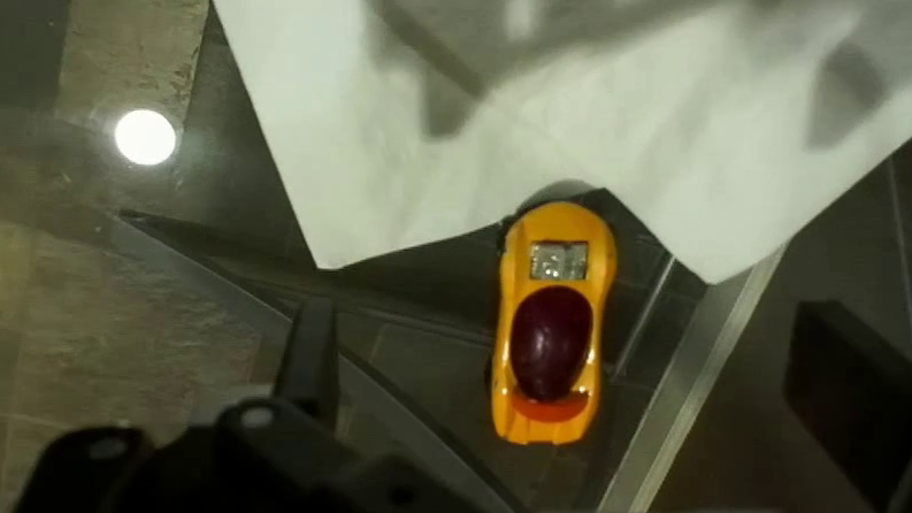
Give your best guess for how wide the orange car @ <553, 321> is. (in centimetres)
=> 2.7cm
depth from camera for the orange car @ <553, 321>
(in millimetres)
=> Roughly 223mm.
